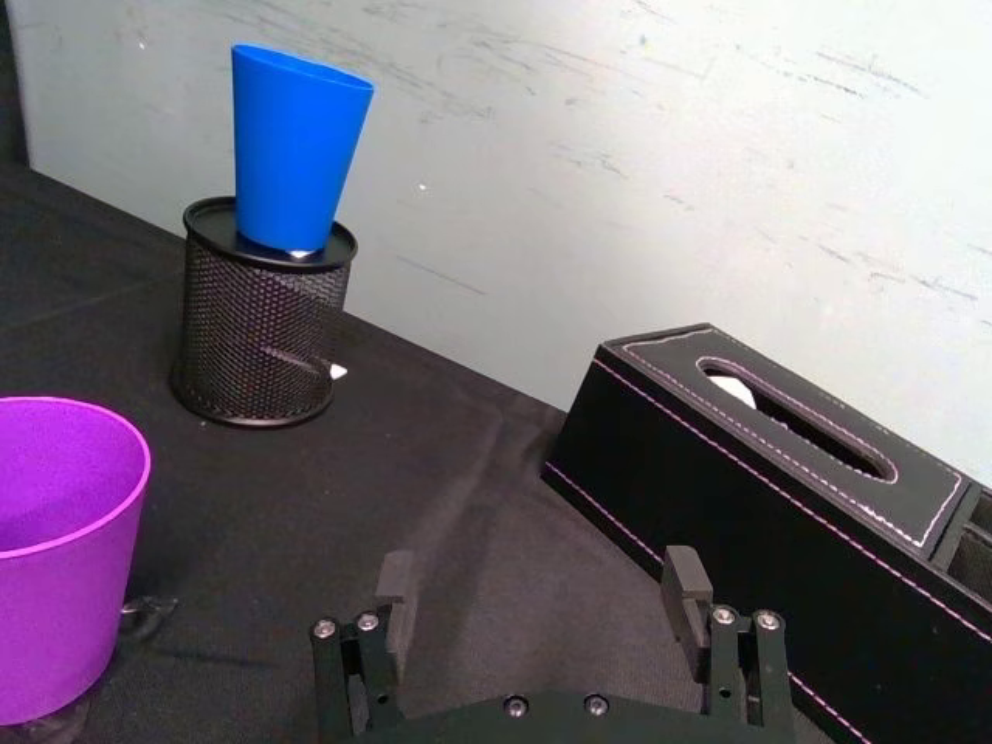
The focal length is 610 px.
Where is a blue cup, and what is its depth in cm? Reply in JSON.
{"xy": [301, 109], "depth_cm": 25.7}
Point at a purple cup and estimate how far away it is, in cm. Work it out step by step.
Position in the image: (73, 461)
Edges: (75, 402), (75, 698)
Size in the image = 698 - 402 = 296 px
Real size ~ 8.8 cm
Distance from the camera = focal length * real size / size in the image = 610 * 8.8 / 296 = 18.1 cm
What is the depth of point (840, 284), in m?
0.586
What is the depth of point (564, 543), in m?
0.322
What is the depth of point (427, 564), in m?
0.280
